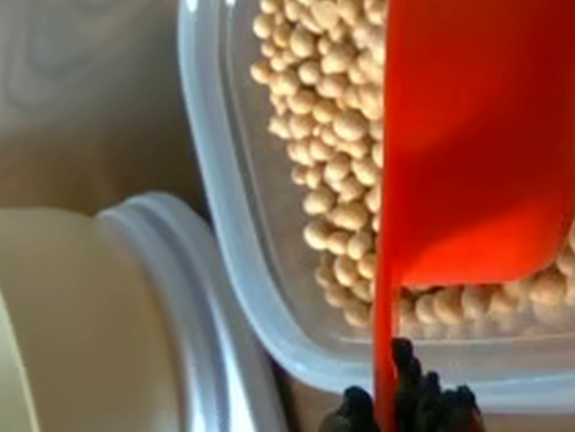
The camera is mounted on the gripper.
depth margin the spot at (82, 382) over the spot at (360, 371):
15cm
the spot at (171, 184) depth estimate:
45cm
extra depth of the spot at (36, 257) over the spot at (300, 144):
14cm
the spot at (122, 422) distance to camera:
36cm
depth reading for the spot at (476, 141):
12cm
